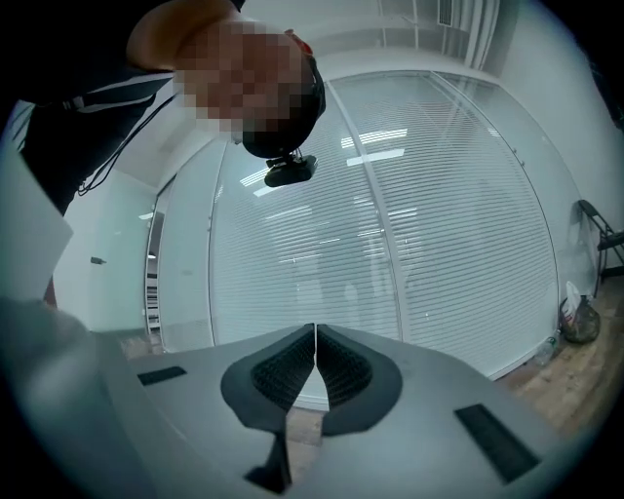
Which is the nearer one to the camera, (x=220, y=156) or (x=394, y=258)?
(x=394, y=258)

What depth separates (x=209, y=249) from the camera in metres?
0.839

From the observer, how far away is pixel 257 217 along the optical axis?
0.745 metres

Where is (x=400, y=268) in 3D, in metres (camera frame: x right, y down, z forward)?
(0.327, 0.074, 0.503)

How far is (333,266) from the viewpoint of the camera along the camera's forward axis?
586 millimetres

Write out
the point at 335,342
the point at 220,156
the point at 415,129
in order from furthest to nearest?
the point at 220,156
the point at 415,129
the point at 335,342

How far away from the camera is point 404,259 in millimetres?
503

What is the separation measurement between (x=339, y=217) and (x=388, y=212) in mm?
201

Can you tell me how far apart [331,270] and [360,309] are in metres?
0.192

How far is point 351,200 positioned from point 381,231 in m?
0.185

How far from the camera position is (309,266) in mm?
616

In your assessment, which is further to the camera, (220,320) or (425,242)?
(220,320)

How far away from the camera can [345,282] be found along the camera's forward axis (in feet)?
1.848

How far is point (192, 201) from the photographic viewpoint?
102.5cm

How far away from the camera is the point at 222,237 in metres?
0.812

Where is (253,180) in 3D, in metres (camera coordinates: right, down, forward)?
(-0.363, -0.413, 0.810)

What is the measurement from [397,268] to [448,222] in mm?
287

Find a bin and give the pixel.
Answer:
(576, 321)
